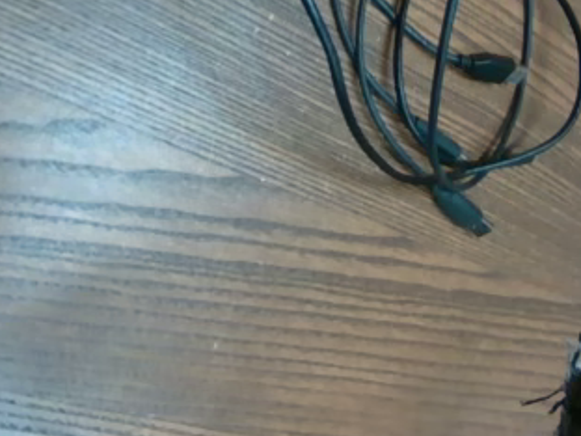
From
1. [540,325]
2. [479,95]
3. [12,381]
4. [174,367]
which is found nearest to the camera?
[12,381]

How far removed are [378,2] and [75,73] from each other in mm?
164

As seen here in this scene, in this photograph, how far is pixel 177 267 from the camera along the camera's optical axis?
11.11 inches

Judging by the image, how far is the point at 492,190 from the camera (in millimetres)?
369

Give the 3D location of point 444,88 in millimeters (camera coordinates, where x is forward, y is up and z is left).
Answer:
(347, 75, -88)

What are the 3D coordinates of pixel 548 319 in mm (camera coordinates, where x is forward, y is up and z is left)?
(398, -65, -167)

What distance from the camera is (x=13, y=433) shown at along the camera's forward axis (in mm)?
255

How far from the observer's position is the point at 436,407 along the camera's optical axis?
36.0 centimetres

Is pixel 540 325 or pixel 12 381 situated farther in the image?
pixel 540 325

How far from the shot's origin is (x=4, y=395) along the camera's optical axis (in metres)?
0.25

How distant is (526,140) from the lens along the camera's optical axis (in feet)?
1.25

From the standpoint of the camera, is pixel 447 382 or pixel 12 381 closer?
pixel 12 381

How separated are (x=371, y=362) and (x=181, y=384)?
0.11 m

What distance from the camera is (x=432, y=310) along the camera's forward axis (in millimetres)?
354

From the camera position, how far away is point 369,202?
32.9 cm

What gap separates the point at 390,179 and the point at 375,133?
0.03 meters

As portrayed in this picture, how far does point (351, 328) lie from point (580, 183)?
0.20 metres

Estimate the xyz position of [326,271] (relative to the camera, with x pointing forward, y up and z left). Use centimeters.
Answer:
(31.9, -2.7, -1.9)

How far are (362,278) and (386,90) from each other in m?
0.10

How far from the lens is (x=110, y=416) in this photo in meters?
0.27

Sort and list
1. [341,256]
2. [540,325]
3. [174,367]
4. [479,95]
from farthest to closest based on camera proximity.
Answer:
[540,325] → [479,95] → [341,256] → [174,367]

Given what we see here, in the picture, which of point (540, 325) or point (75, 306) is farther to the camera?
point (540, 325)

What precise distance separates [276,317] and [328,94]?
0.12 m
